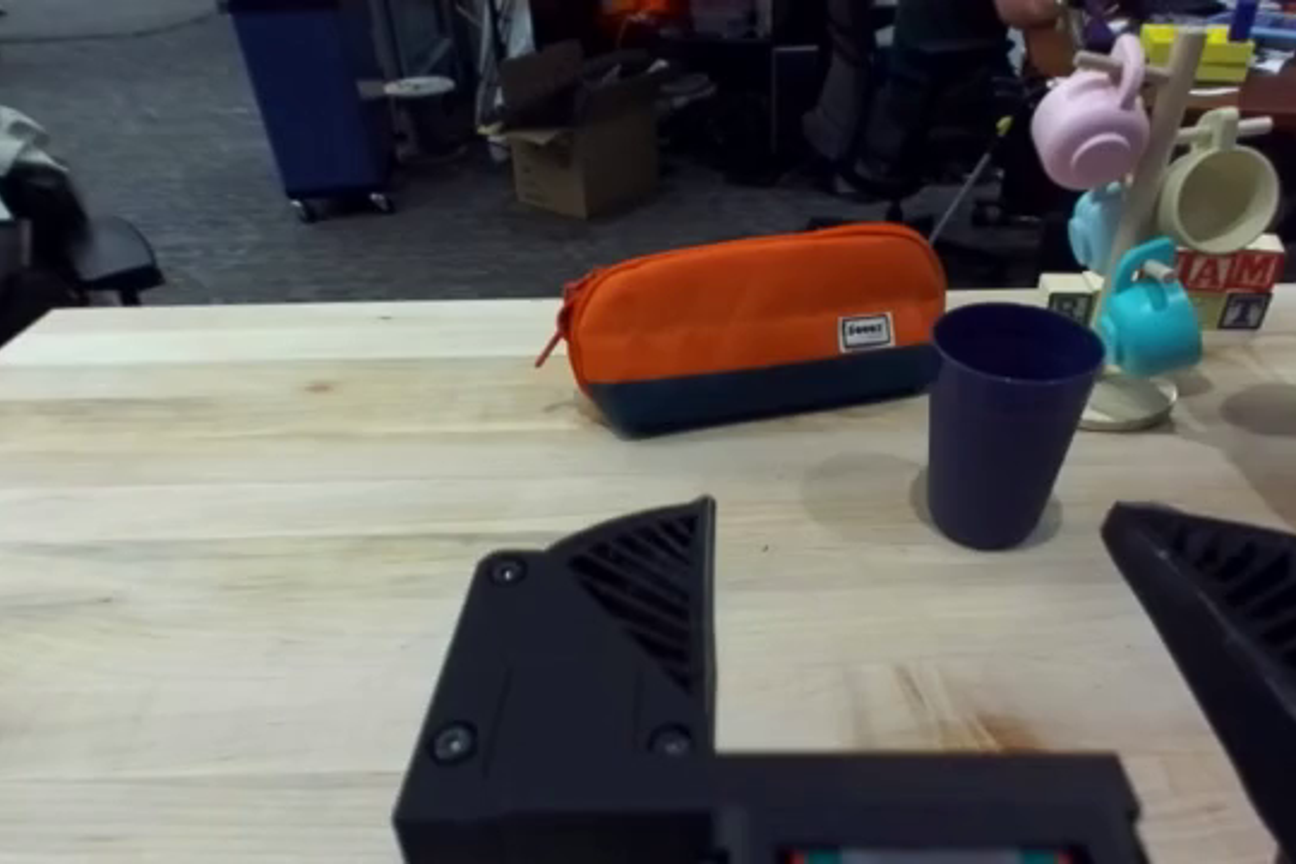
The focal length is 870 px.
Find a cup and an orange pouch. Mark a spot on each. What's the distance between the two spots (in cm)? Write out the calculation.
Cup: pixel (1023, 358), depth ≈ 42.8 cm
Orange pouch: pixel (766, 325), depth ≈ 50.4 cm
Gap across the image ≈ 12.4 cm
Depth gap = 50.4 - 42.8 = 7.6 cm
Distance = √(gap across the image² + depth gap²) = √(12.4² + 7.6²) = 14.5 cm
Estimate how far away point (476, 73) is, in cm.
368.9
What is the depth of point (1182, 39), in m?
0.44
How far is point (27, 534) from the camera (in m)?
0.45
